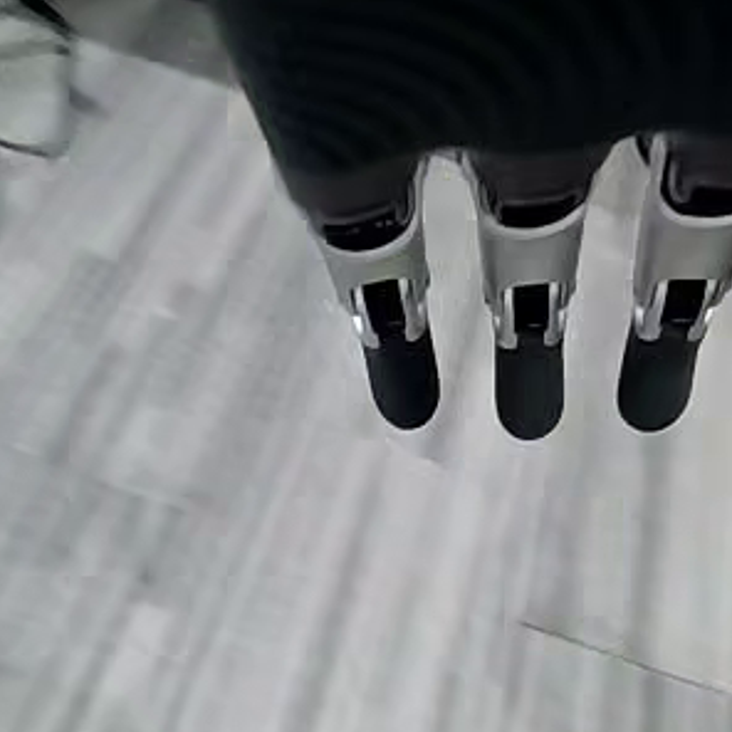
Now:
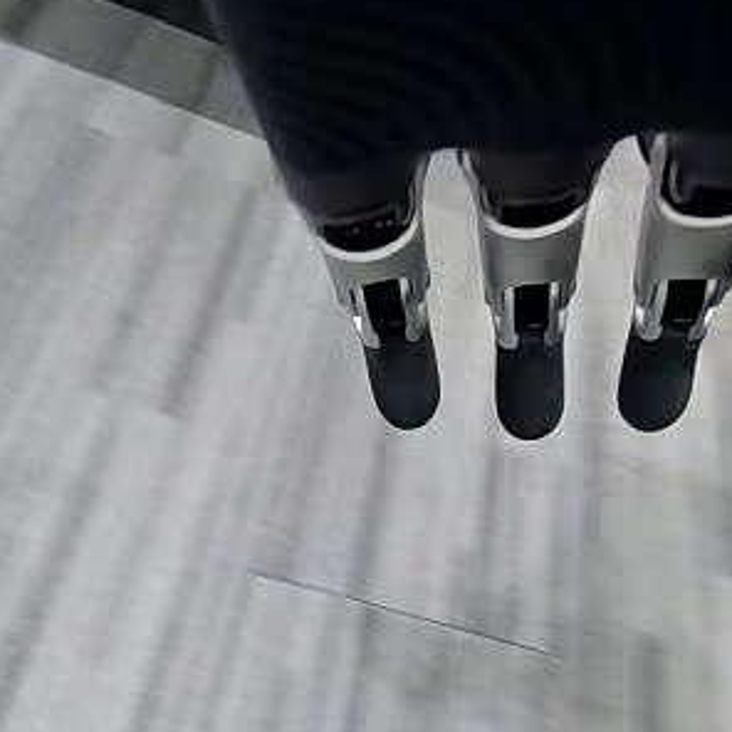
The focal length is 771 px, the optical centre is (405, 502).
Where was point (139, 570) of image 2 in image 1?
[412, 608]
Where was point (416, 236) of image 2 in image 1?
on the gripper
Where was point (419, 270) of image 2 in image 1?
on the gripper
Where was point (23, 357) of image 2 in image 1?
[305, 404]
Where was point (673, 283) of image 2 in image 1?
on the gripper
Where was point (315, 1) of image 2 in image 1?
on the gripper
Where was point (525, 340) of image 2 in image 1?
on the gripper
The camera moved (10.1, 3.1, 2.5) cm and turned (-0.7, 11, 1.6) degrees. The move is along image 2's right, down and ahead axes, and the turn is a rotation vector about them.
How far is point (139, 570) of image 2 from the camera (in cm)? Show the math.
Same point in image 1: (412, 608)
Lens distortion: small
With the camera's turn undone = (412, 608) rotated by (0.7, -11, -1.6) degrees = (265, 602)
Parallax in x = 265 - 139 = 126 px
Pixels from centre = 265 - 405 = -140 px
Depth = (focal length * move right - pixels from centre * move ahead) / parallax = (771 * 10.1 - (-140) * 2.5) / 126 = (7787.1 - (-350)) / 126 = 8137.1 / 126 = 64.6 cm
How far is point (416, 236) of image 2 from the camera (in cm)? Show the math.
Same point in image 1: it moves with the camera, so can't triangulate
Estimated depth ~ 11.8 cm
